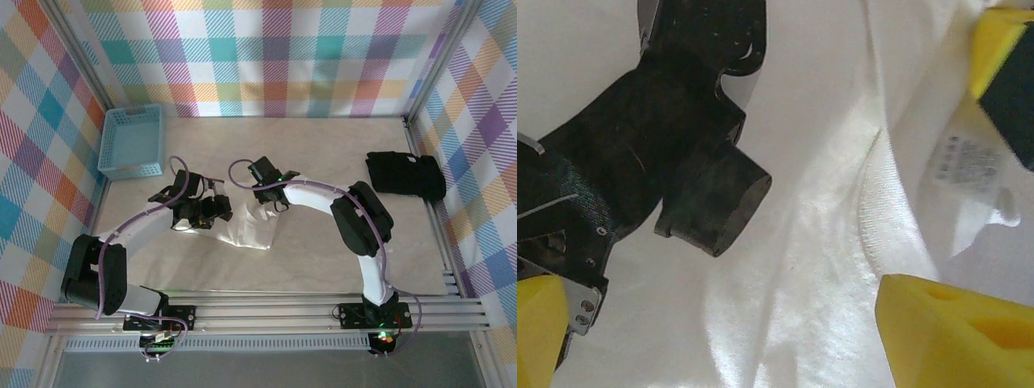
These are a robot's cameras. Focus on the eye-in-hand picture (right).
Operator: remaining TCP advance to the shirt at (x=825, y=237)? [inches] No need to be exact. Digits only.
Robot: 4
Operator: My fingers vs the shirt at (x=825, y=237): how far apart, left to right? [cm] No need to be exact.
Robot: right by 5
